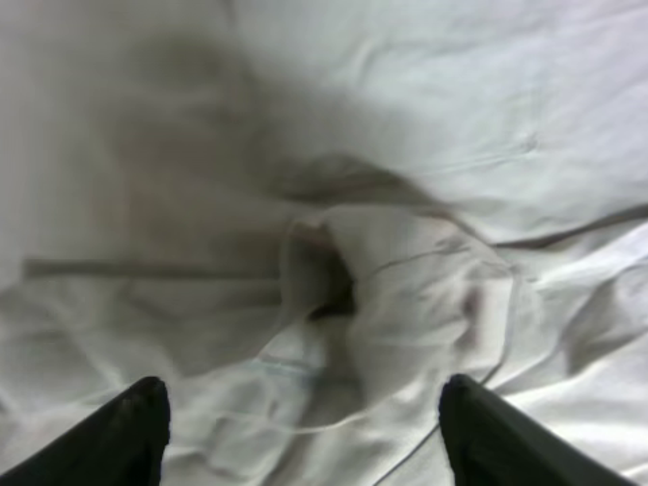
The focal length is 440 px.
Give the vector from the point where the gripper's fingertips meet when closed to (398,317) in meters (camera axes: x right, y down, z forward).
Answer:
(0.029, -0.010, 0.046)

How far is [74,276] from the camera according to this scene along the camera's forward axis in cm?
14.5

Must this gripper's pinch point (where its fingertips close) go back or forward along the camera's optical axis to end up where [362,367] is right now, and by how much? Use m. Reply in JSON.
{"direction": "forward", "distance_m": 0.047}

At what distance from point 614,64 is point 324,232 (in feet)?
0.426

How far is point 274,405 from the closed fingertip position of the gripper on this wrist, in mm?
62

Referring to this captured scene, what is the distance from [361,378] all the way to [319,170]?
2.86 inches

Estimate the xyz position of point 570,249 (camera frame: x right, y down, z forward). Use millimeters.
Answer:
(90, 2, 164)

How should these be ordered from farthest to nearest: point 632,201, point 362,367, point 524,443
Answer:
1. point 632,201
2. point 362,367
3. point 524,443

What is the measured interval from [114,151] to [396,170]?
0.325 ft

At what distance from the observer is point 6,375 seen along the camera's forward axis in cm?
13.9

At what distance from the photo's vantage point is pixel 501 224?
163 millimetres

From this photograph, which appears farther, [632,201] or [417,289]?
[632,201]

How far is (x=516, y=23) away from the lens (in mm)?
167

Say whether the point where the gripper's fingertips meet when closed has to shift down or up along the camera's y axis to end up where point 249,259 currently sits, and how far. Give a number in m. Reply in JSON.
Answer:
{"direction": "up", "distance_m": 0.028}

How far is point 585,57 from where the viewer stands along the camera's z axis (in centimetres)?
17.0

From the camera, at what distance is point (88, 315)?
14.6cm

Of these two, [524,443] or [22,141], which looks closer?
[524,443]

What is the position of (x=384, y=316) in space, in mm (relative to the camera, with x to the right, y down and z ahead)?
(19, 23, 140)

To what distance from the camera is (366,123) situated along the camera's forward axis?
15.9 cm

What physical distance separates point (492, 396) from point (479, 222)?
0.301 feet

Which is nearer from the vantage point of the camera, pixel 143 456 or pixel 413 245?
pixel 143 456

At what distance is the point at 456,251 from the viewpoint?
152 millimetres

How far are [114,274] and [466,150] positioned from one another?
0.437ft

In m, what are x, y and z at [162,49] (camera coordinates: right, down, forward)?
(-0.057, -0.068, 0.151)

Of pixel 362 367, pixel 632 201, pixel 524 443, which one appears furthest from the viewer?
pixel 632 201

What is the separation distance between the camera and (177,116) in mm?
151

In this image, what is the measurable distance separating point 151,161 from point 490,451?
0.431ft
